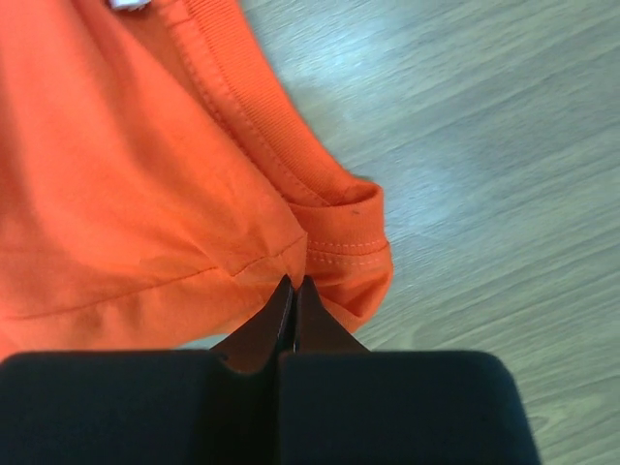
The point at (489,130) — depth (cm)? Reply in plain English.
Maybe 15.0 centimeters.
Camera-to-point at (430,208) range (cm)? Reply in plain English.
15.9 centimeters.
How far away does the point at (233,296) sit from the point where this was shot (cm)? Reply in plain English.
Approximately 16.3 centimeters.
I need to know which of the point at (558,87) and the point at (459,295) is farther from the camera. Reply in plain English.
Farther: the point at (459,295)
